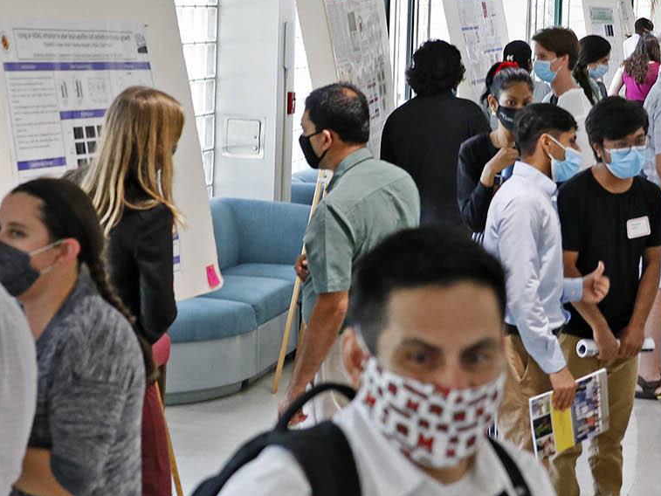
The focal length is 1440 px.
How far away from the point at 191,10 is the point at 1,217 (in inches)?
232

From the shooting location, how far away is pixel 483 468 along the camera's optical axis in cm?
178

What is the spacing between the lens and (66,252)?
10.4ft

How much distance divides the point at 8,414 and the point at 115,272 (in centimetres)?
154

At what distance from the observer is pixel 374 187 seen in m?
4.78

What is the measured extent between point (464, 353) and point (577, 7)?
19.0 meters

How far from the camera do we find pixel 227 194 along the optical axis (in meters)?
9.43

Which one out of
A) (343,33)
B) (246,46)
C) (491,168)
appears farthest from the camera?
(246,46)

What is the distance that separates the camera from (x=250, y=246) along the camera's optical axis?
8959 millimetres

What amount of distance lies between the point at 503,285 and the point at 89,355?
1.50 meters

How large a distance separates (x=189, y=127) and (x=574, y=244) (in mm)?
1772

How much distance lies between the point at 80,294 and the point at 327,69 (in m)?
4.32

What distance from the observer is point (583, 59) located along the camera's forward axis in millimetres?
9384

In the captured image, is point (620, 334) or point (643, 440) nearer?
point (620, 334)

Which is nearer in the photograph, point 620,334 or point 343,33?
point 620,334

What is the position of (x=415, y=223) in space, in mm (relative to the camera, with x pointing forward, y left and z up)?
(4998, -295, 87)

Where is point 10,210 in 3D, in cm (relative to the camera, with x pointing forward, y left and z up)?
(318, 71, 8)

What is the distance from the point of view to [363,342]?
1794 millimetres

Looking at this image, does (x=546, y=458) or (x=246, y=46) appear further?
(x=246, y=46)

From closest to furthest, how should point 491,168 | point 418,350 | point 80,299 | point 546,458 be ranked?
point 418,350, point 80,299, point 546,458, point 491,168

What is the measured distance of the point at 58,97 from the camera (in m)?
4.95

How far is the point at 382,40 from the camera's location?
8.48m

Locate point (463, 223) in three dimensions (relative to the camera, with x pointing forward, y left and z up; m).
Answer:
(6.93, -0.64, 0.12)
